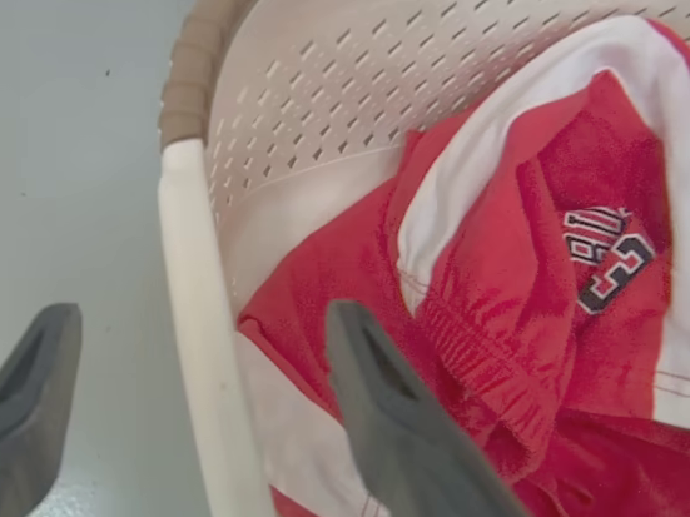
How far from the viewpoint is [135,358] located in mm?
252

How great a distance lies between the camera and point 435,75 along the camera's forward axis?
23.2 centimetres

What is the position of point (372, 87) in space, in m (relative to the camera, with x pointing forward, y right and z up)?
(0.222, 0.009, 0.061)

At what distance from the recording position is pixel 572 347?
22.7 centimetres

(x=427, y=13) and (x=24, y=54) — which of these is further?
(x=24, y=54)

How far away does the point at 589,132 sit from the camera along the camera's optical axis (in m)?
0.238

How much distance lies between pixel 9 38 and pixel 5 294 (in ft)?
0.401

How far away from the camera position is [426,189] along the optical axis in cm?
22.6

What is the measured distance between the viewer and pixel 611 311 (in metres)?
0.234

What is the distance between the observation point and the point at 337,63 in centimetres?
20.4

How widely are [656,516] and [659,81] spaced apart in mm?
151

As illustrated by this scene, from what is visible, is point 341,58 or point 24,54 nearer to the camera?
point 341,58

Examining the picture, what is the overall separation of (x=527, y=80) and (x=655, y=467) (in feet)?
0.463

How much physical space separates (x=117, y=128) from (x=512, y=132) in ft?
0.543

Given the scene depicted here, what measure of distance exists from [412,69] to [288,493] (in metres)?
0.151

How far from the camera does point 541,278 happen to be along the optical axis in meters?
0.219

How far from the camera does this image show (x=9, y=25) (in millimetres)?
259

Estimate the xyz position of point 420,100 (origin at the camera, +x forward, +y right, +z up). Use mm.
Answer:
(240, 27, 60)

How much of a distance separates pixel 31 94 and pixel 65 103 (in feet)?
0.053

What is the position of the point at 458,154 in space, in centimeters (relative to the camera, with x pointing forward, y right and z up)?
(22.5, 3.8, 3.7)
